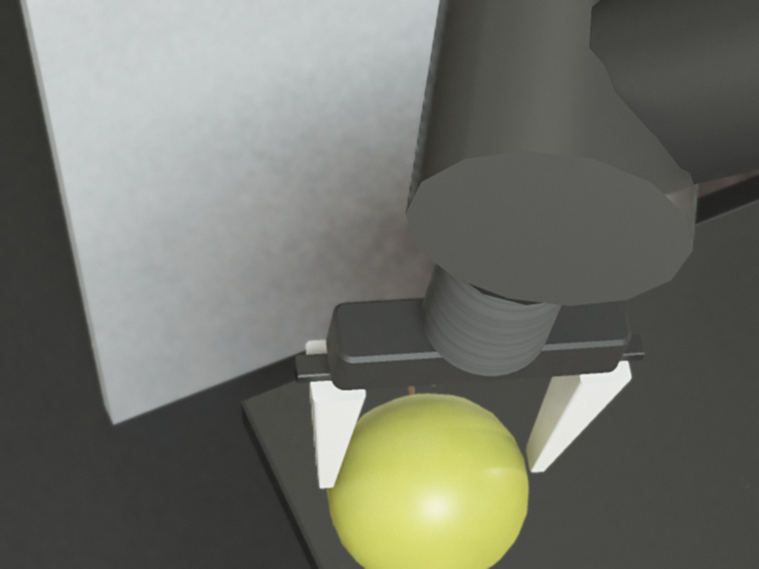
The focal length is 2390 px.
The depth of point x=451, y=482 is 95.3 cm.
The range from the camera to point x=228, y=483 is 193.6 cm.
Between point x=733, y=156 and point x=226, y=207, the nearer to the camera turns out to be point x=733, y=156.
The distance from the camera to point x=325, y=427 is 91.0 cm.
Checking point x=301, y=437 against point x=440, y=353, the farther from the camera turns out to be point x=301, y=437.
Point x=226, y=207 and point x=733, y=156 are 108.1 cm apart.
